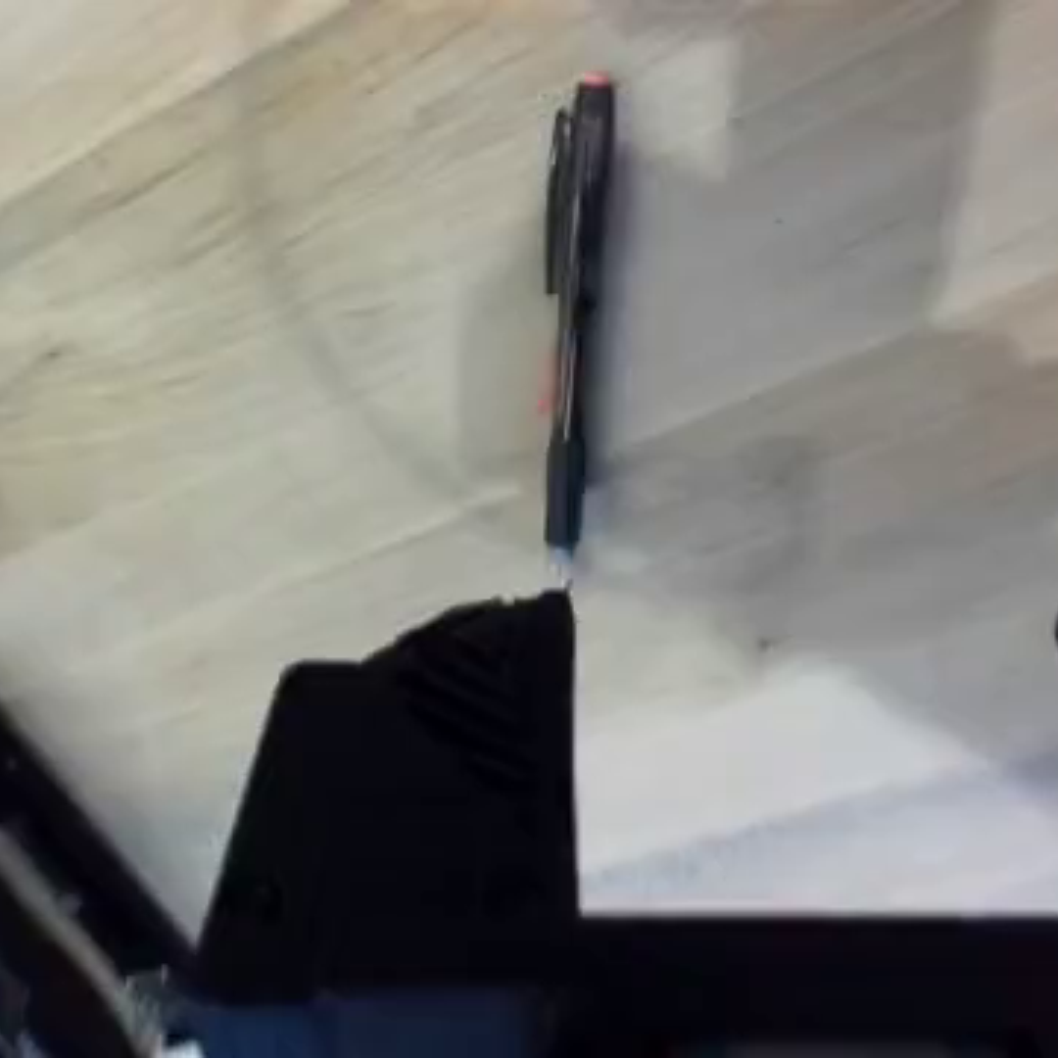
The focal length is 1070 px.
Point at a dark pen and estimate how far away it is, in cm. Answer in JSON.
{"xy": [571, 310], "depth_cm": 28.8}
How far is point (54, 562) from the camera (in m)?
0.35
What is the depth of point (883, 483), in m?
0.30
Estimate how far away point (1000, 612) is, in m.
0.32
